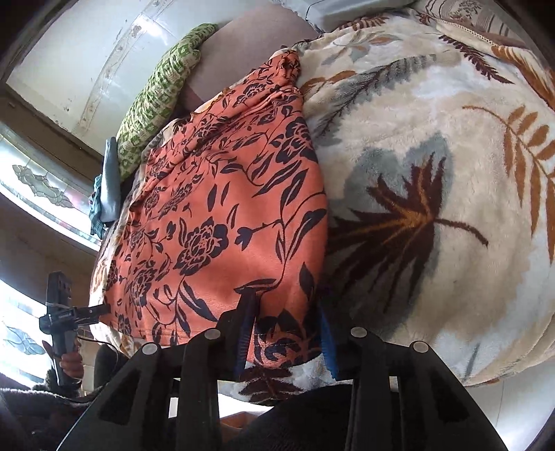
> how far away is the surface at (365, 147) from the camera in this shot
~0.155 m.
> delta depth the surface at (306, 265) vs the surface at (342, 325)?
~0.036 m.
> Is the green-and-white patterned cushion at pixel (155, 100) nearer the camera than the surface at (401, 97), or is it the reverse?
The surface at (401, 97).
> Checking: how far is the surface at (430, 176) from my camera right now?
~0.114 m.
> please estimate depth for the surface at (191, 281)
~0.172 m.
